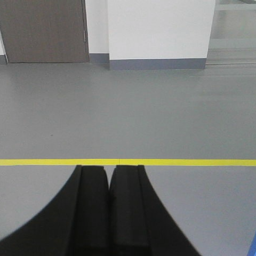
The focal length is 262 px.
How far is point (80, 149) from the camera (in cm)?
157.5
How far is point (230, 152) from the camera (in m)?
1.507
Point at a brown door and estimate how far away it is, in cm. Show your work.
Pixel: (43, 31)
Edge pixels: (0, 31), (87, 31)
Span in pixels = 87 - 0 = 87 px
Actual span: about 93.3 cm
Distance = focal length * actual span / span in pixels = 262 * 93.3 / 87 = 281.0 cm
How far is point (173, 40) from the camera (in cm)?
252.7
